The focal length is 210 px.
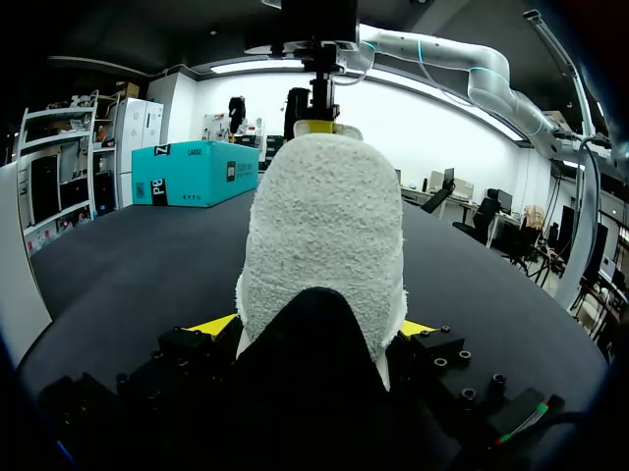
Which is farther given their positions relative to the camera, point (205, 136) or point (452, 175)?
point (205, 136)

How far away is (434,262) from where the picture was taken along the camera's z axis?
0.907ft

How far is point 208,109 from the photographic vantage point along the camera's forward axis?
2853 mm

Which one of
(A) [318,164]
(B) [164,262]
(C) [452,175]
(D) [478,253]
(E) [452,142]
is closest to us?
(A) [318,164]

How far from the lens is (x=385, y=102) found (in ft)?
8.924

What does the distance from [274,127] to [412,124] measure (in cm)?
229.7

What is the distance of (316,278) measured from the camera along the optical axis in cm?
7.3

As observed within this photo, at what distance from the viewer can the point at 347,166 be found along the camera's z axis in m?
0.069

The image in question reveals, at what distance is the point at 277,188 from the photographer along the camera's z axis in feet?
0.237

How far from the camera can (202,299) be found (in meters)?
0.153

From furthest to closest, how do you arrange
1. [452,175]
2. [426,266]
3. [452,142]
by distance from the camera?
[452,142] > [452,175] > [426,266]

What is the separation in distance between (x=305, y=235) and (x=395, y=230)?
0.034 metres

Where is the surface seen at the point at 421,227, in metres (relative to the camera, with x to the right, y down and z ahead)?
(0.280, -0.035, 0.483)

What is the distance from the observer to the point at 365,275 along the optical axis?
73 millimetres

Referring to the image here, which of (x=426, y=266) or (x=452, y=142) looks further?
(x=452, y=142)

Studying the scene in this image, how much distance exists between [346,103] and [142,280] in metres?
3.526

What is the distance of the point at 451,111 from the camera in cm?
262.3

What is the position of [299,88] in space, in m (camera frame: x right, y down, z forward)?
(-0.153, -1.780, 1.951)

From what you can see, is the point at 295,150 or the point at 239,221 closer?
the point at 295,150

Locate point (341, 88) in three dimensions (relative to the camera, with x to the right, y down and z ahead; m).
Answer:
(0.475, -2.476, 2.694)

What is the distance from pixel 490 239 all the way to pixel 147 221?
4381 mm

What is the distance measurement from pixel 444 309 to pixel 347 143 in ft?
0.618

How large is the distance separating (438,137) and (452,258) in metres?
3.708
